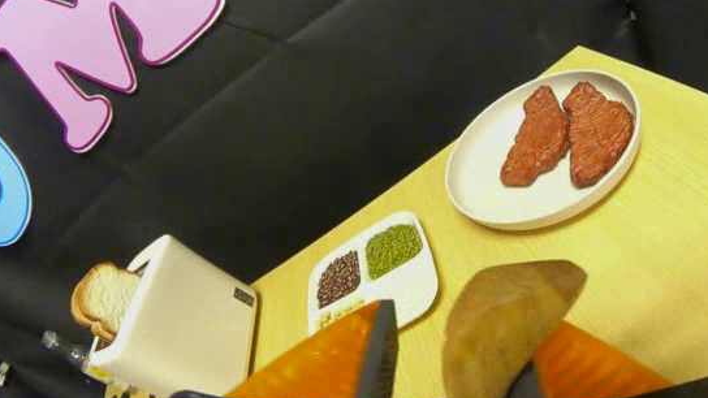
| sensor-to-plate located at (486, 197) distance | 15.1 in |
